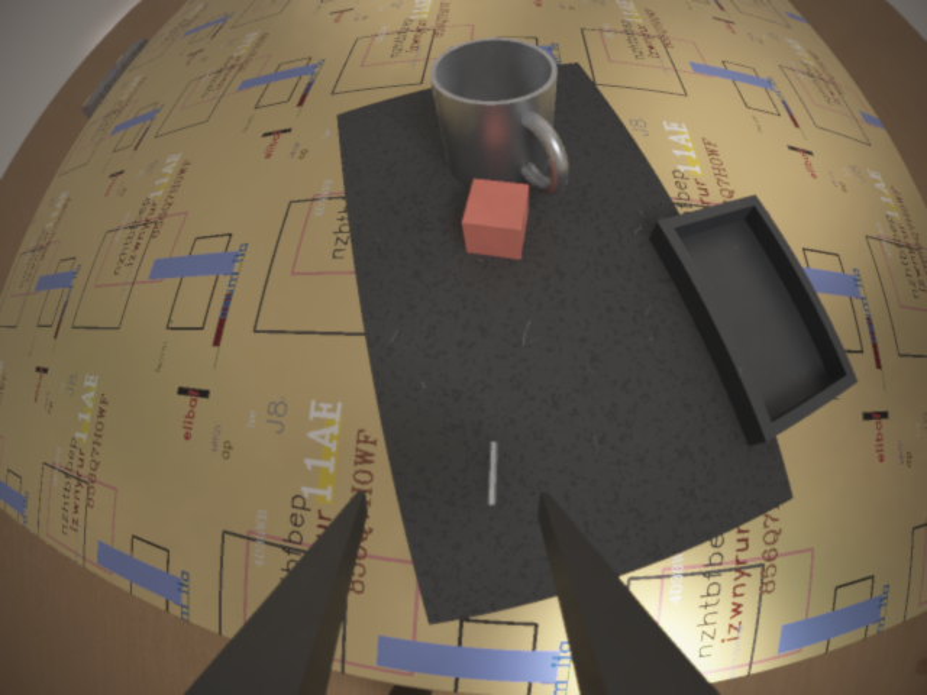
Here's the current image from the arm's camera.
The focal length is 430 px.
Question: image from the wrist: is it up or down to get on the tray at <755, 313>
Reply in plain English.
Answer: That's a move up.

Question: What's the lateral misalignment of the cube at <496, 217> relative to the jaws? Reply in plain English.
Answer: 0.9 inches right to line up with the cube at <496, 217>.

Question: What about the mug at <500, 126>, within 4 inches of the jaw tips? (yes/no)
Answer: No

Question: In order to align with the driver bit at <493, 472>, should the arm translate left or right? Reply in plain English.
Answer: Right for the driver bit at <493, 472>.

